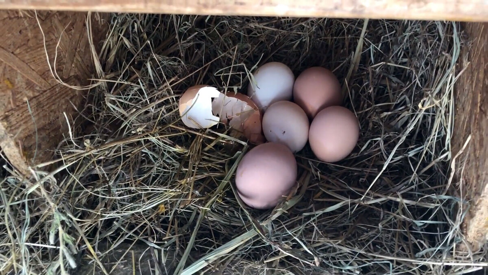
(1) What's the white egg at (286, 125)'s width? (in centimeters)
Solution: My estimate is 4.0 centimeters.
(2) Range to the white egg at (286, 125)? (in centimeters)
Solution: Around 39.4 centimeters.
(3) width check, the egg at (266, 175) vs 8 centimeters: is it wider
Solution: No
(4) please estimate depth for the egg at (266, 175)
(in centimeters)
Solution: It's roughly 36.7 centimeters from the lens.
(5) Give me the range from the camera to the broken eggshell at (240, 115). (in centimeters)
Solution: I'd estimate 41.0 centimeters.
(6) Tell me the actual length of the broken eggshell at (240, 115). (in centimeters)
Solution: Roughly 5.7 centimeters.
